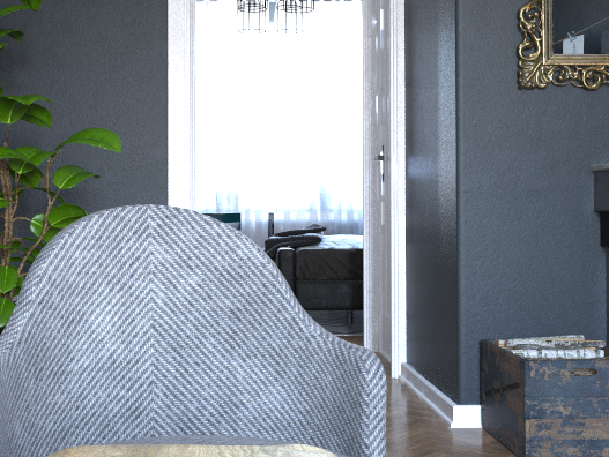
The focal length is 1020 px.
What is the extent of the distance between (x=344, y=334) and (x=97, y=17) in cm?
282

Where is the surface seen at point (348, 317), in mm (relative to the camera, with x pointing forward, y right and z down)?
(7080, 299, 613)

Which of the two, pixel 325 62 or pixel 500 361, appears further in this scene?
pixel 325 62

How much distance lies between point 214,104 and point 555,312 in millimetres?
6012

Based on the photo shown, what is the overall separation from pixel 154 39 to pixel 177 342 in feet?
10.8

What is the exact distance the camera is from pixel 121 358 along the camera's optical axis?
1775mm

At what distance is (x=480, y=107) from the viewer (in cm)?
385

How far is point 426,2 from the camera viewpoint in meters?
4.39

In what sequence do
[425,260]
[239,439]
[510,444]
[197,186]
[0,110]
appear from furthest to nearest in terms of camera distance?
[197,186] > [425,260] > [0,110] > [510,444] > [239,439]

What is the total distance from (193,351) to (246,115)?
25.3 ft

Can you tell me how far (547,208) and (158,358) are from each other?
7.86ft

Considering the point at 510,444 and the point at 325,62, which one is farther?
the point at 325,62

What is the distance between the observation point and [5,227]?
3.75 m

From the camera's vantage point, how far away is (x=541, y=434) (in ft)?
10.8

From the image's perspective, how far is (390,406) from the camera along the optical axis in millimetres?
4236

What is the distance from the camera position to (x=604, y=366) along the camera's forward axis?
10.8 feet

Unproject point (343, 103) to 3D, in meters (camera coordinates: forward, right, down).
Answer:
(9.48, 0.36, -1.16)

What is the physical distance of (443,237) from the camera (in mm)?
4104

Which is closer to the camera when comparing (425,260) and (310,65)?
(425,260)

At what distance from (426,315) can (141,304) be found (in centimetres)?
278

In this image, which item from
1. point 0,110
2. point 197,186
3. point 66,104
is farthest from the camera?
point 197,186

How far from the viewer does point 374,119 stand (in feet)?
19.3

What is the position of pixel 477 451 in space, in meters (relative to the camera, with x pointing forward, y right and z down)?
(3.45, 0.57, 0.74)
